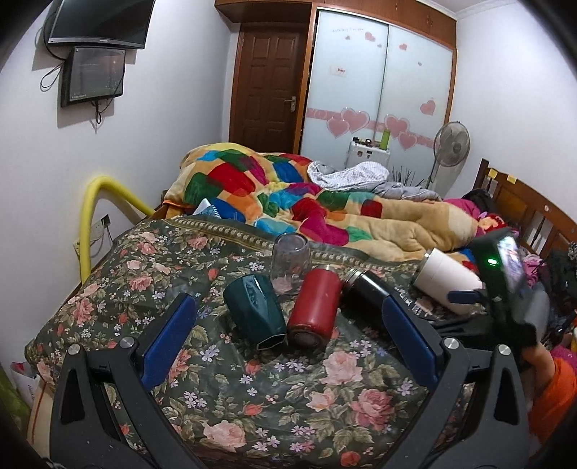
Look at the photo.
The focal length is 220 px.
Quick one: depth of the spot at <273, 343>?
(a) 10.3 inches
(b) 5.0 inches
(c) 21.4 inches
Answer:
a
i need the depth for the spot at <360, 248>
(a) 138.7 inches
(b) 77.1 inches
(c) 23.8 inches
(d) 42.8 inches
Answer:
c
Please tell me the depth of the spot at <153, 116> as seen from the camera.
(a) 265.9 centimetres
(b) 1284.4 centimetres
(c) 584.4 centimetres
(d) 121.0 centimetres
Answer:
d
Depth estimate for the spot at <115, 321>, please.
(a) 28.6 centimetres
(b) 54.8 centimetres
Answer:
a
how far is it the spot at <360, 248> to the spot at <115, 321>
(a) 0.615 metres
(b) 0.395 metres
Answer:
a
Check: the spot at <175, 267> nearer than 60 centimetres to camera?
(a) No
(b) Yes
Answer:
b
